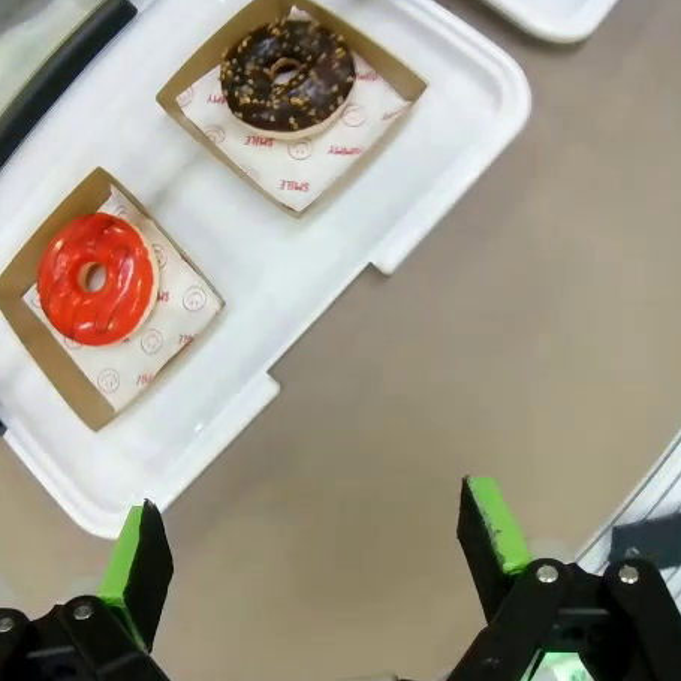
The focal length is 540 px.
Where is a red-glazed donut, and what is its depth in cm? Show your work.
Position in the image: (99, 318)
Endpoints: (97, 213), (97, 344)
Size in the image = 344 - 213 = 131 px
Actual size ≈ 9.2 cm
Depth = focal length * actual size / size in the image = 540 * 9.2 / 131 = 37.9 cm
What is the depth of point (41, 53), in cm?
20.3
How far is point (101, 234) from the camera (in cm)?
35.7
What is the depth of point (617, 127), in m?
0.33
